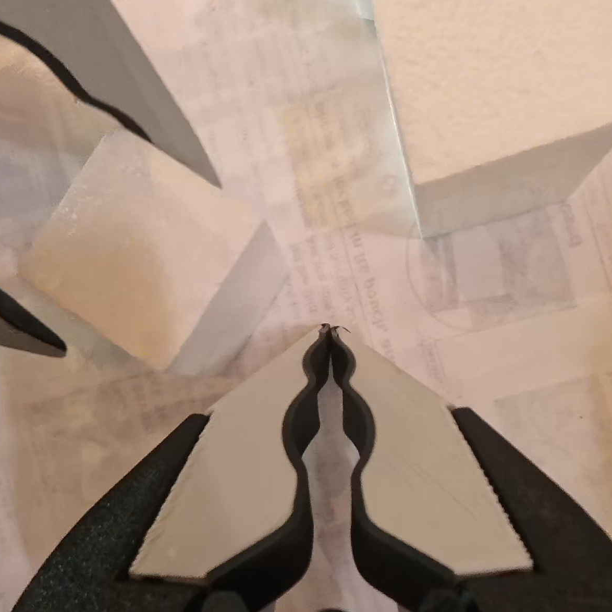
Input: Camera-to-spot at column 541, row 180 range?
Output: 4.5 inches from the camera.
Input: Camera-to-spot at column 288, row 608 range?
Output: 5.3 inches from the camera.
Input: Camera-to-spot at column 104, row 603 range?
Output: 2.2 inches from the camera.
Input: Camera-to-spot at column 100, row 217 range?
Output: 4.7 inches from the camera.
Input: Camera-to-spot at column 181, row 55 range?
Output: 7.3 inches from the camera.
